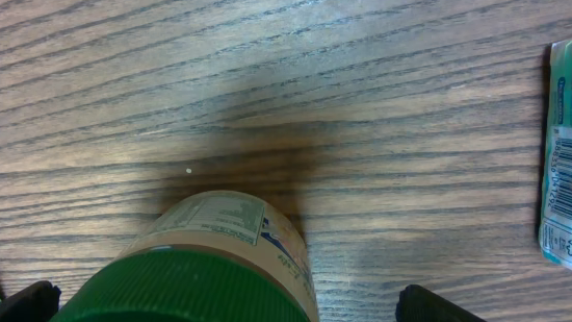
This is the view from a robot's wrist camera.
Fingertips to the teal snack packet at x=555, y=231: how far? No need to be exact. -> 11 cm
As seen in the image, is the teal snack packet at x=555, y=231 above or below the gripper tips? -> above
